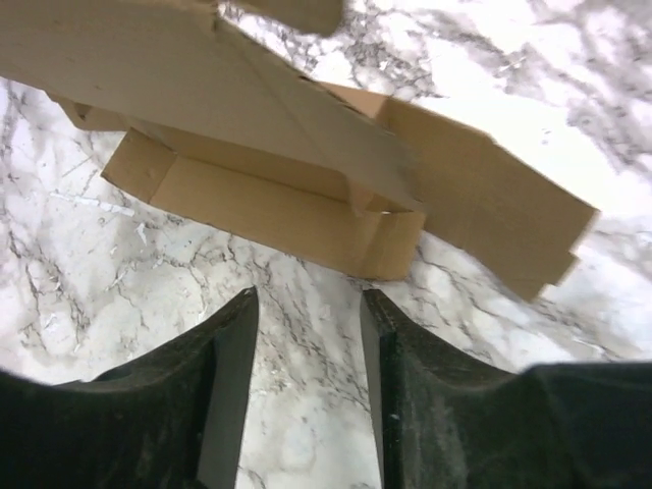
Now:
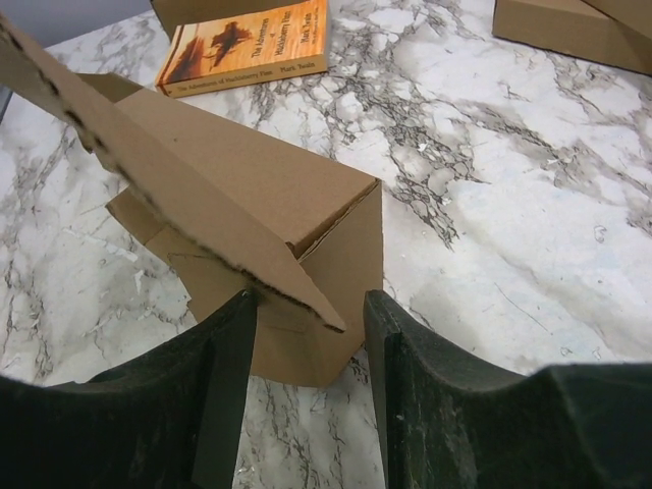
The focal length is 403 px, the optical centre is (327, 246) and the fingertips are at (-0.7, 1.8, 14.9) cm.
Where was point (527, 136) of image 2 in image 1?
[480, 42]
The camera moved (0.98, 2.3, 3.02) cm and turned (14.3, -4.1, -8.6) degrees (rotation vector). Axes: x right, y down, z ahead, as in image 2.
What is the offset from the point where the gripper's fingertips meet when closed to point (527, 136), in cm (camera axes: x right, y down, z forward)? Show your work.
Same point in image 1: (480, 42)
Lens distortion: small
Corrected for the turn = (480, 42) rotated by (-14.3, 4.1, 8.6) degrees = (520, 177)
Parallax in y = 177 - 136 = 41 px
Pixels from centre = 177 - 246 = -69 px
Depth = (focal length * move down - pixels from centre * move ahead) / parallax = (403 * 2.3 - (-69) * 3.02) / 41 = (926.9 - (-208.38)) / 41 = 1135.28 / 41 = 27.7 cm
Right of the camera ≈ 13.8 cm
Down from the camera ≈ -7.7 cm
From the fingertips = (right, down, depth) - fingertips = (13.8, -7.7, 27.7) - (-0.7, 1.8, 14.9) = (14.5, -9.5, 12.8) cm
Would the fingertips close on that exact spot? no
